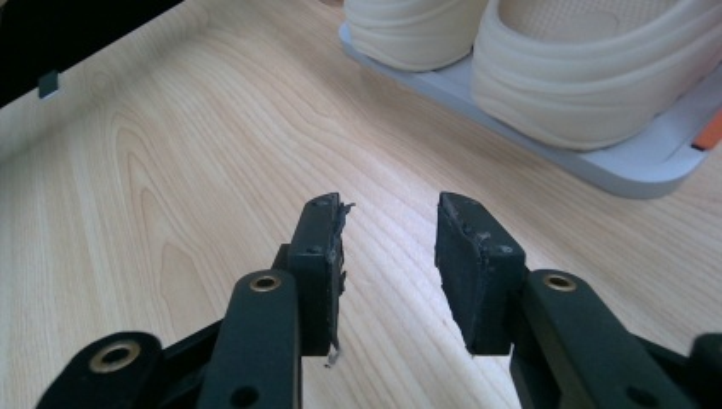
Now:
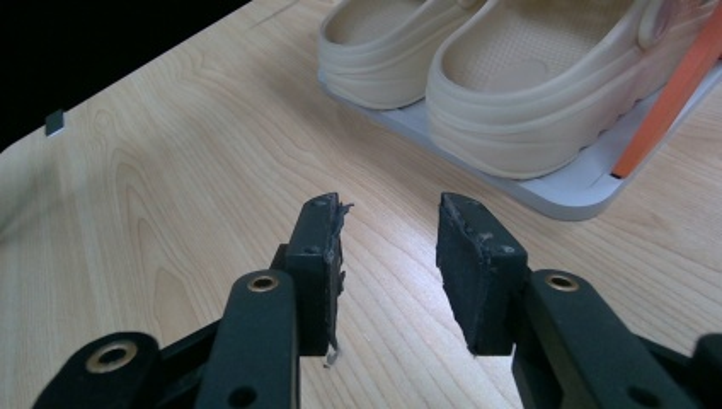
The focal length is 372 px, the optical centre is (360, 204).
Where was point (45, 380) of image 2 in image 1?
[42, 362]
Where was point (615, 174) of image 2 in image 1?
[697, 146]
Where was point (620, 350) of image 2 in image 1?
on the gripper
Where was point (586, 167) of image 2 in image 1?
[661, 138]
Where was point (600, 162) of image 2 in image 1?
[678, 132]
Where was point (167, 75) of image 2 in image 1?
[170, 35]
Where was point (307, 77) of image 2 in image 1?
[325, 37]
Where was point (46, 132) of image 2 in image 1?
[39, 94]
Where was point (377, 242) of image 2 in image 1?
[411, 219]
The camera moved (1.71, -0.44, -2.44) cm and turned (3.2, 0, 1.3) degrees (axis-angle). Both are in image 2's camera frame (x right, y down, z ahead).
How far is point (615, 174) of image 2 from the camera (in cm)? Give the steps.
In image 1: (697, 146)
Lens distortion: small
Without the rotation = (697, 146) rotated by (-3.2, 0, -1.3) degrees = (693, 160)
Shift in x = 693 - 615 = 78 px
Pixels from centre = 693 - 360 = 333 px
Depth = (focal length * move right - pixels from centre * move ahead) / shift = (372 * 1.71 - 333 * (-2.44)) / 78 = (636.12 - (-812.52)) / 78 = 1448.64 / 78 = 18.6 cm
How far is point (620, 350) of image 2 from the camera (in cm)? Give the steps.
In image 1: it moves with the camera, so can't triangulate
Depth by eye: about 5.4 cm
